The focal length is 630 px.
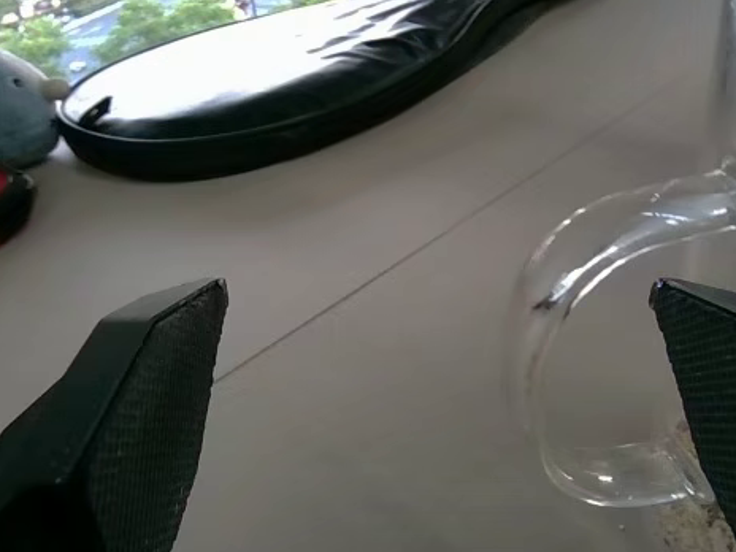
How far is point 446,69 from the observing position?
0.391 m

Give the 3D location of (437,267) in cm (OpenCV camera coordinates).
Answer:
(2.6, -0.4, 23.3)

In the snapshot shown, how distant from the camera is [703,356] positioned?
8.8 cm

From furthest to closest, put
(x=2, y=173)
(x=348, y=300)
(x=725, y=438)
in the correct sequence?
(x=2, y=173), (x=348, y=300), (x=725, y=438)

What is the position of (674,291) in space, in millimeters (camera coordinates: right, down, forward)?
(48, 2, 97)

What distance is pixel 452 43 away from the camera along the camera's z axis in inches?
15.60

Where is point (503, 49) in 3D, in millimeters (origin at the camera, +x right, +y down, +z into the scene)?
(98, -164, 442)

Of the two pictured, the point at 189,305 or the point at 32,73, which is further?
the point at 32,73

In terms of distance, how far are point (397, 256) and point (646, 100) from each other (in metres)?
0.191

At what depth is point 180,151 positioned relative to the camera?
322mm

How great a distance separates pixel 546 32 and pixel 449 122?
175 mm

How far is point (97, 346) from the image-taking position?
0.232 feet

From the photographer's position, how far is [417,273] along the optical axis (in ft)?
0.762

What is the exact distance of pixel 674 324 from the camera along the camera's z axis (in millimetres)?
97

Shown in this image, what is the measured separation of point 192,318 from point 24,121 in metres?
0.336

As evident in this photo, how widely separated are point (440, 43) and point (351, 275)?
21.7 centimetres

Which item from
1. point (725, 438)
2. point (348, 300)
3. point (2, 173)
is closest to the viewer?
point (725, 438)

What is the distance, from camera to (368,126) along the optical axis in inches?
13.94

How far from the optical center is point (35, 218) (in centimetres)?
32.3

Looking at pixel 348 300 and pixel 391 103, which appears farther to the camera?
pixel 391 103

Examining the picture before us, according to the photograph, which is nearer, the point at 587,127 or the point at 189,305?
the point at 189,305

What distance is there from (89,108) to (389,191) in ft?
0.669

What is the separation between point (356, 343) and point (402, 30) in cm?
25.5
